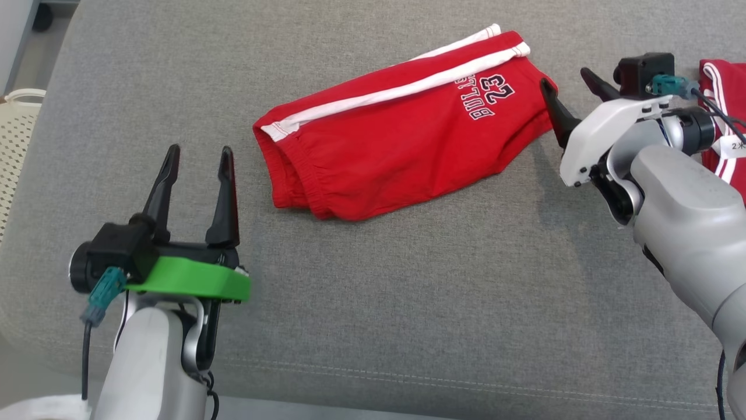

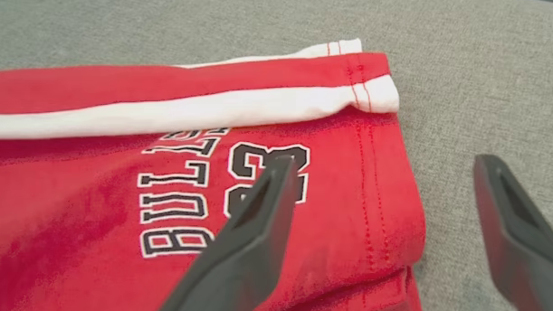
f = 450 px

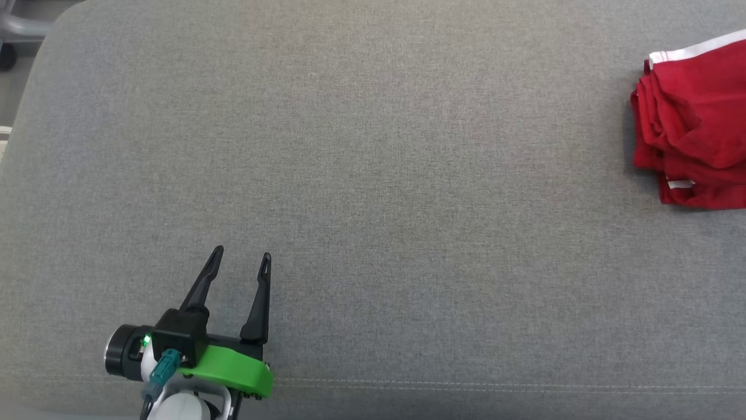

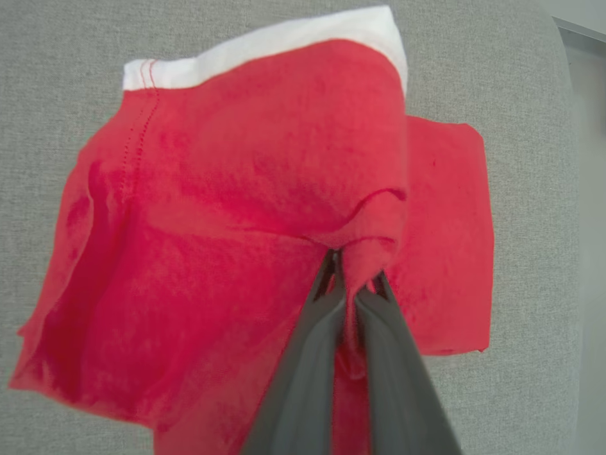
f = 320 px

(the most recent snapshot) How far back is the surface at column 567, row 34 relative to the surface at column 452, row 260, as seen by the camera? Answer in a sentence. The depth gap between the surface at column 452, row 260 and the farther surface at column 567, row 34 is 46.1 cm.
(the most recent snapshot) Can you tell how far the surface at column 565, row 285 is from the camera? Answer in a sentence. From the lens, the surface at column 565, row 285 is about 26.2 cm away.
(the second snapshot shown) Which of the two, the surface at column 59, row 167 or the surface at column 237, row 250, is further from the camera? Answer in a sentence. When the surface at column 59, row 167 and the surface at column 237, row 250 are compared by camera distance, the farther is the surface at column 59, row 167.
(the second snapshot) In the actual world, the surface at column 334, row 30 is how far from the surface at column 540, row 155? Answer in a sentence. A straight line from the surface at column 334, row 30 to the surface at column 540, row 155 would be 13.5 cm long.
